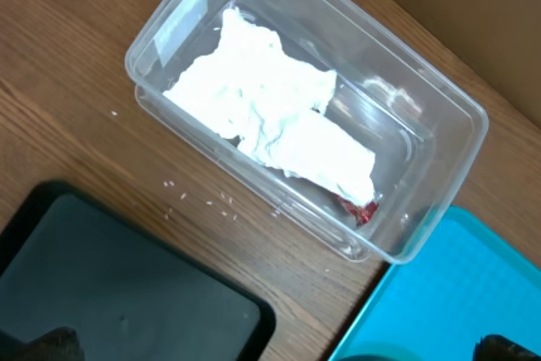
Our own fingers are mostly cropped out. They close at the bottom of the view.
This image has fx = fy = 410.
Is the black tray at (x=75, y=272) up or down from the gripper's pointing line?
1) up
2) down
2) down
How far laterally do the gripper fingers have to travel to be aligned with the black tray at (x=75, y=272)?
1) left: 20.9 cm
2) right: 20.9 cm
1) left: 20.9 cm
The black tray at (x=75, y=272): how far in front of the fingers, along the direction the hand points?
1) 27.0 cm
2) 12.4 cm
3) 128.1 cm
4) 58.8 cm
1) 27.0 cm
